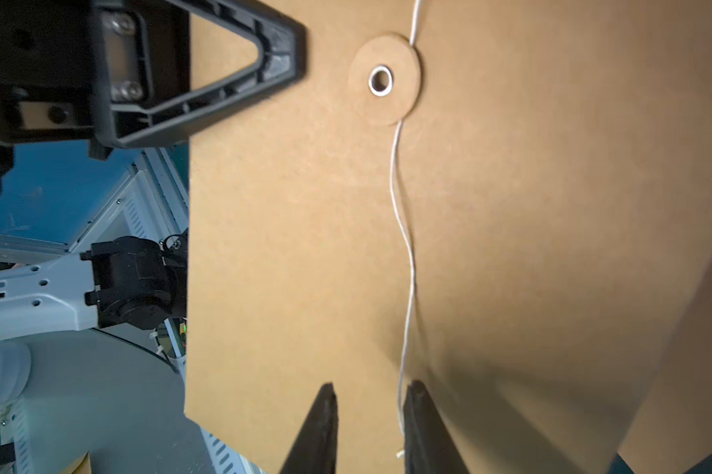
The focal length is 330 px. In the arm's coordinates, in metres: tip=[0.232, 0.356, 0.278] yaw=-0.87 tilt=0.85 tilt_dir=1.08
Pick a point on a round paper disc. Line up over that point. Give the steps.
Round paper disc: pixel (384, 79)
Spot straight below the gripper: (391, 393)
Offset right in the picture ≈ 0.015 m (measured parallel to the ground, though from here the point appears left of the landing spot)
Offset up in the picture ≈ 0.084 m
Picture right, in the arm's axes = (cos(yaw), sin(yaw)) = (cos(-0.87), sin(-0.87)) = (0.645, -0.764)
Picture up, in the arm's axes = (-sin(yaw), cos(yaw)) = (0.764, 0.645)
Move = offset right · picture right + offset up · picture up = 0.015 · (0.645, -0.764) + 0.084 · (0.764, 0.645) = (0.074, 0.043) m
Target = tip + move = (0.232, 0.356) + (0.074, 0.043) = (0.306, 0.399) m
Distance to move = √(0.074² + 0.043²) = 0.086 m
Already lined up (within 0.02 m)? 0.086 ≥ 0.02, so no
